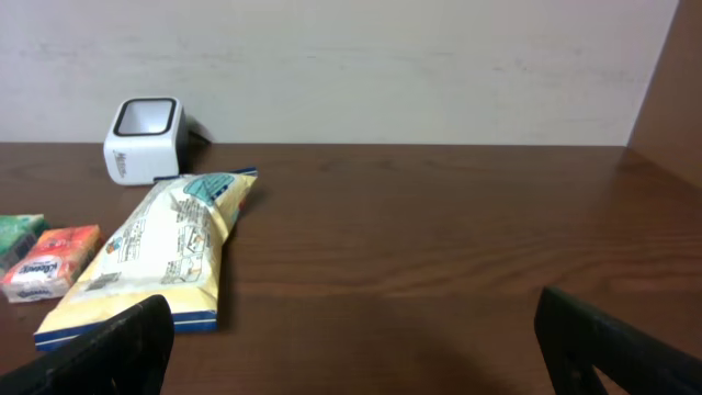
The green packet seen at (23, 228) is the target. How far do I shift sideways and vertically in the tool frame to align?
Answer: The gripper should go 318 millimetres to the left and 101 millimetres down.
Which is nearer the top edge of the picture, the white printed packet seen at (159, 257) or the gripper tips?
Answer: The white printed packet seen at (159, 257) is nearer the top of the picture than the gripper tips.
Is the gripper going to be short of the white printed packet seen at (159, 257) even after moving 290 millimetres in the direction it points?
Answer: No.
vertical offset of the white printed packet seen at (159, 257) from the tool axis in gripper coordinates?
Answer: It's 102 millimetres down in the gripper's frame.
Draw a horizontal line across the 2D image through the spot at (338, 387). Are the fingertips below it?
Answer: No.
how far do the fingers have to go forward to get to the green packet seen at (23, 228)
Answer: Around 226 millimetres to go.
